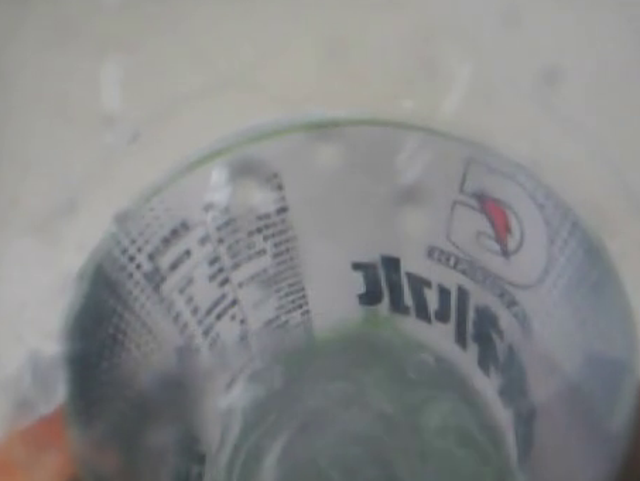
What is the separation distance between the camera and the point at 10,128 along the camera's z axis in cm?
30.3

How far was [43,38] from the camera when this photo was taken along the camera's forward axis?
32.7cm

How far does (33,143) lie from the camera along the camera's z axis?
297 millimetres

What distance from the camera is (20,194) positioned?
0.28m

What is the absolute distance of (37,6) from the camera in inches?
13.29
